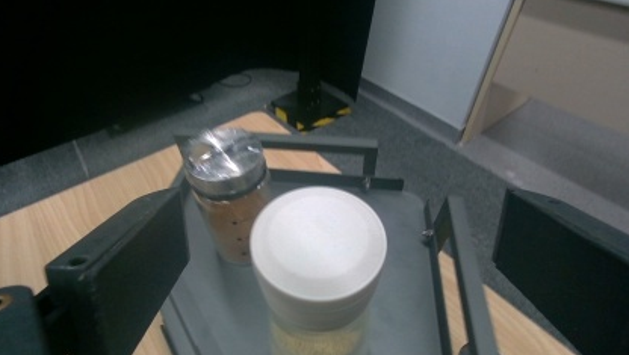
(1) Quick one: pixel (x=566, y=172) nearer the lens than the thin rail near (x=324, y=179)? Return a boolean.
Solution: false
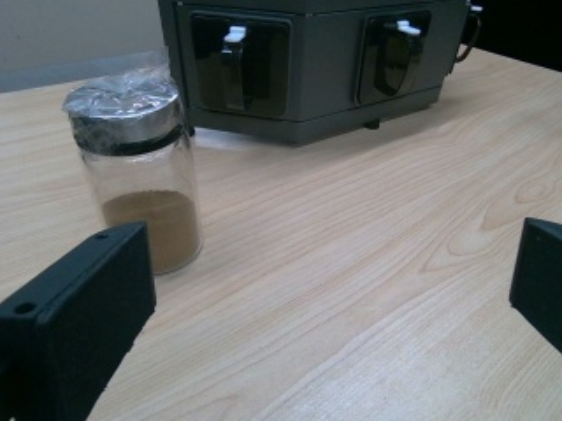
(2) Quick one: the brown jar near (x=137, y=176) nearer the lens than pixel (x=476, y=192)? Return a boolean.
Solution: true
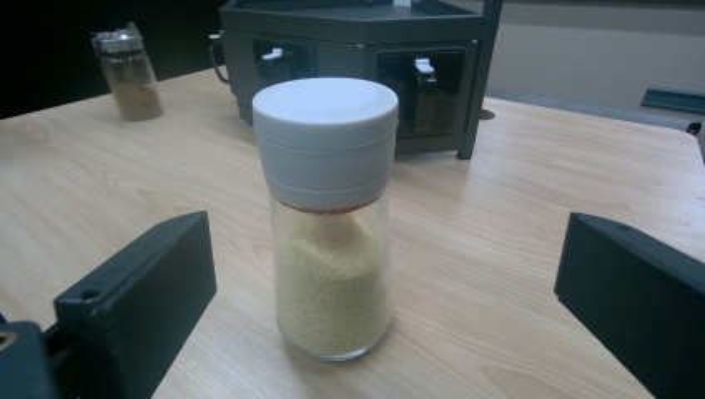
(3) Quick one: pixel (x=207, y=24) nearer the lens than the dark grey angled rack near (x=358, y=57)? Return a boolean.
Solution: false
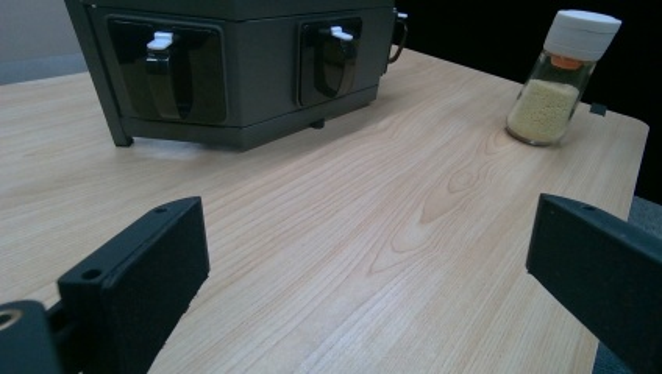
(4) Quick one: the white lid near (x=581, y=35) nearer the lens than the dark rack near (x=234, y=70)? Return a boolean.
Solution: false
